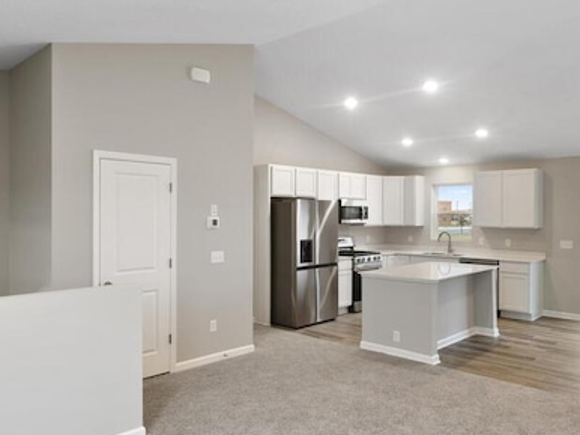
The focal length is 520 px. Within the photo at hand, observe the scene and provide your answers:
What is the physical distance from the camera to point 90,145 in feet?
13.3

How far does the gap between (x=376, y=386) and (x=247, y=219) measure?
79.3 inches

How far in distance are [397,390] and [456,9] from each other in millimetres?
3109

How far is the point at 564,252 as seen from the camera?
24.0 feet

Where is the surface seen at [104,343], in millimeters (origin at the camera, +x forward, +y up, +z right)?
(3140, -764, -1125)

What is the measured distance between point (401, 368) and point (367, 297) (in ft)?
2.98

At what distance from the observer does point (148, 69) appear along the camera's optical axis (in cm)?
441

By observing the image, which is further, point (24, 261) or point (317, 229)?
point (317, 229)

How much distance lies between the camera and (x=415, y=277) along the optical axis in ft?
16.3

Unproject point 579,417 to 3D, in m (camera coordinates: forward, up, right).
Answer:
(3.65, -1.41, 2.05)

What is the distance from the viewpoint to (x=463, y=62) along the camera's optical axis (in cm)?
504

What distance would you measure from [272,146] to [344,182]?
134cm

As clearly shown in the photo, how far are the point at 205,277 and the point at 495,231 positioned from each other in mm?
5097

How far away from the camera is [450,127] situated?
6.76 metres

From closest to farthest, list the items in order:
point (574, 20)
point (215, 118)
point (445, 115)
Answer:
1. point (574, 20)
2. point (215, 118)
3. point (445, 115)

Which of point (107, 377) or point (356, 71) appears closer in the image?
point (107, 377)

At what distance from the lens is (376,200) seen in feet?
27.4

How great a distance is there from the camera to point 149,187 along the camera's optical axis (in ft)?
14.5

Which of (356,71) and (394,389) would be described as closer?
(394,389)

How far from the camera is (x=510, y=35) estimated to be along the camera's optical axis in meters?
4.48

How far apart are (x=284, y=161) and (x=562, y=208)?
4030mm

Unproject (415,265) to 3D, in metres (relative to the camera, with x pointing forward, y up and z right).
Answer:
(6.08, -0.57, 1.48)

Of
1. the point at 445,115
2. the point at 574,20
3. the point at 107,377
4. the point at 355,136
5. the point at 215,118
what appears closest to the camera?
the point at 107,377
